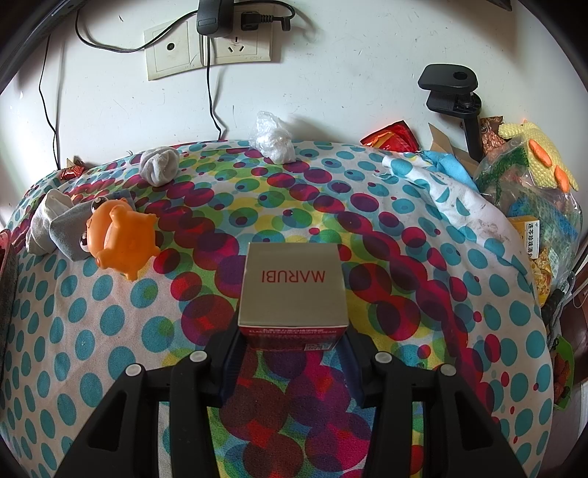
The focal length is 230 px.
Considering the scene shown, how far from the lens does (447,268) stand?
154 mm

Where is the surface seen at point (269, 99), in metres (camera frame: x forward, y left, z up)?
(0.247, 0.027, 0.205)

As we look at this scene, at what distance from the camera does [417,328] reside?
12.2cm

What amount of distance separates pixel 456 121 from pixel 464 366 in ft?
1.18

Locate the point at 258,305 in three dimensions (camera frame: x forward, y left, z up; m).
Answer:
(0.090, 0.013, -0.021)

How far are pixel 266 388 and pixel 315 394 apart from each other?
0.085 ft

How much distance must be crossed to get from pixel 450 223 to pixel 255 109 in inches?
10.93

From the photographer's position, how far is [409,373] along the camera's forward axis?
64 millimetres

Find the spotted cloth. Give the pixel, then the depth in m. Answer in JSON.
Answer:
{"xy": [110, 331], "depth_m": 0.113}

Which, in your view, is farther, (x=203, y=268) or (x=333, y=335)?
(x=203, y=268)

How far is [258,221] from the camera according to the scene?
182 mm

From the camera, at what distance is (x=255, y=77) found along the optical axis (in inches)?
8.72

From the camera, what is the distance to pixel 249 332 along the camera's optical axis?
90mm

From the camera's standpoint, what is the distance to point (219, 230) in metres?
0.17

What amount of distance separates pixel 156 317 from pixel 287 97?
0.947 ft

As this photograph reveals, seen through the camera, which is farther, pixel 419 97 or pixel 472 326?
pixel 419 97

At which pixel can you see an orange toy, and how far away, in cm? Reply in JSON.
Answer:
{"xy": [123, 237], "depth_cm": 11.7}

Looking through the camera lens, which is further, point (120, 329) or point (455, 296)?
point (455, 296)

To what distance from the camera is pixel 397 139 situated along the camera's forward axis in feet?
0.89

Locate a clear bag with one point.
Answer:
(274, 138)
